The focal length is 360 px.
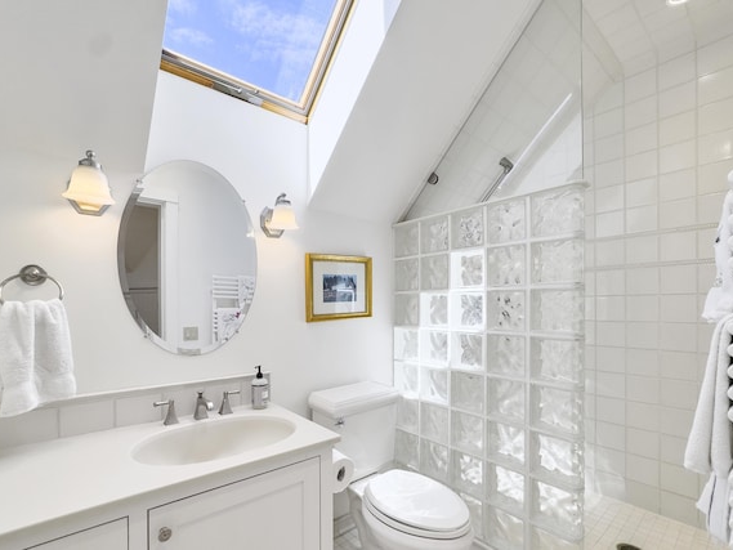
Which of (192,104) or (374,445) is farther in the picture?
(374,445)

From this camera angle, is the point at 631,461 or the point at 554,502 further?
the point at 631,461

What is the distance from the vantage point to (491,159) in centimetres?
186

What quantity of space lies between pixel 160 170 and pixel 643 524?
2.98 meters

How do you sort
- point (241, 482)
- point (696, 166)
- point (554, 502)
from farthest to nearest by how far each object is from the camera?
point (696, 166) > point (554, 502) > point (241, 482)

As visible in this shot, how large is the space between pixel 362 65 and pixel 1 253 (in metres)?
1.50

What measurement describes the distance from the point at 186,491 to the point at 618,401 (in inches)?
91.9

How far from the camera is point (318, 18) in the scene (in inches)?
65.1

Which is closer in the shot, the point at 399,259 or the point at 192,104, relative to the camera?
the point at 192,104

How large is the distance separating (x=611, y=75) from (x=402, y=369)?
2.18m

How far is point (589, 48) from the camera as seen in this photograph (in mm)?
1972

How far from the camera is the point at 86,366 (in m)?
1.30

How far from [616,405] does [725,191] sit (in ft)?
4.25

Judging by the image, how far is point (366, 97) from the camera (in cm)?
162

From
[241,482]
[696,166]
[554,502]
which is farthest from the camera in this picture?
[696,166]

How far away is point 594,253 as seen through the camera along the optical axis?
2.28 m

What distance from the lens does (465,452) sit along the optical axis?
6.01 feet

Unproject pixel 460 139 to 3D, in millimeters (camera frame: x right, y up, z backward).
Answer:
(527, 758, -2025)

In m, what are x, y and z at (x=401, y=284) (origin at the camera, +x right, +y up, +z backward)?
(0.22, -0.06, -2.26)

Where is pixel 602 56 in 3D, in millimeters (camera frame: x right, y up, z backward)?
(1338, 1243, -2049)

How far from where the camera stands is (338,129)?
5.60 ft

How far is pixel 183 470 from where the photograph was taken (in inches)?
40.4

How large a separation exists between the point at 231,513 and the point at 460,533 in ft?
2.71
